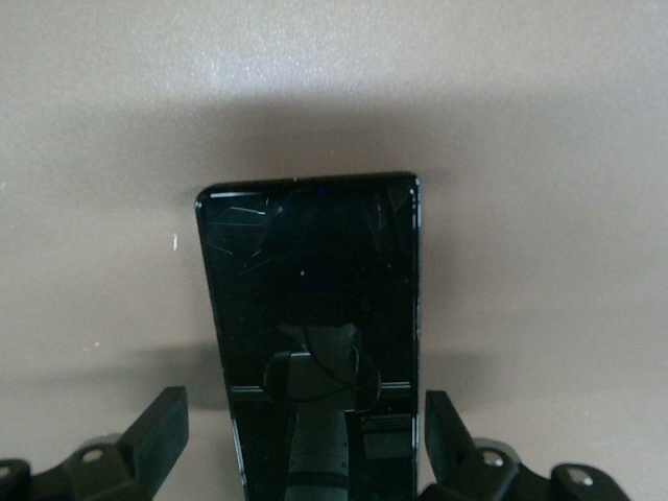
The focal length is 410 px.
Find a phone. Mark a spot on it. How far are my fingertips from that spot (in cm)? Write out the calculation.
Where the fingertips would meet: at (310, 399), depth ≈ 16.4 cm
Phone: at (311, 260), depth ≈ 12.8 cm
Forward = object depth − fingertip depth = 12.8 − 16.4 = -3.6 cm
Right of the fingertips ≈ 0.3 cm
Down from the fingertips ≈ -5.7 cm
Distance = √(forward² + right² + down²) = √((-3.6)² + 0.3² + (-5.7)²) = 6.7 cm
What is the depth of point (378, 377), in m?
0.140
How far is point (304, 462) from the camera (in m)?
0.149
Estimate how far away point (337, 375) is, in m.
0.139
